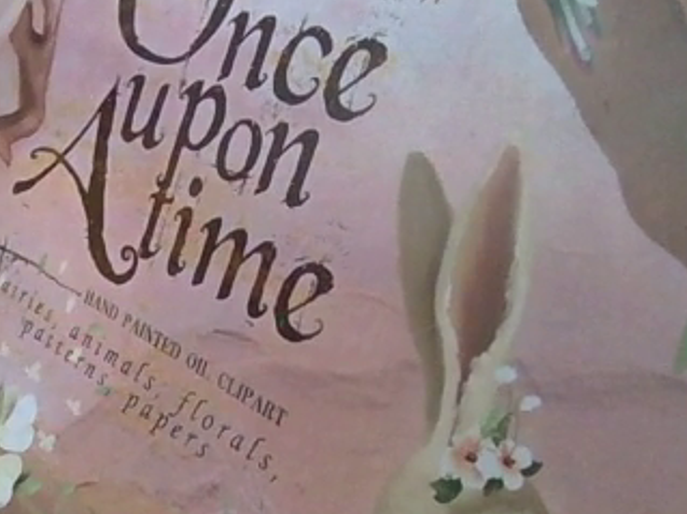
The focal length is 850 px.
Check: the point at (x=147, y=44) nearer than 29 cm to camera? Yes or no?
Yes.

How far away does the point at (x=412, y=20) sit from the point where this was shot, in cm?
Close to 11.1 cm.

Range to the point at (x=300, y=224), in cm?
11.5 cm, roughly.

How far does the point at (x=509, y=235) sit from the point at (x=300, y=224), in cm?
They're about 3.0 cm apart.

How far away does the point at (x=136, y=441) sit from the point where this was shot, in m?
The camera is 0.126 m from the point at (x=136, y=441).

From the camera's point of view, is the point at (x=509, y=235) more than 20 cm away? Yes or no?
No.

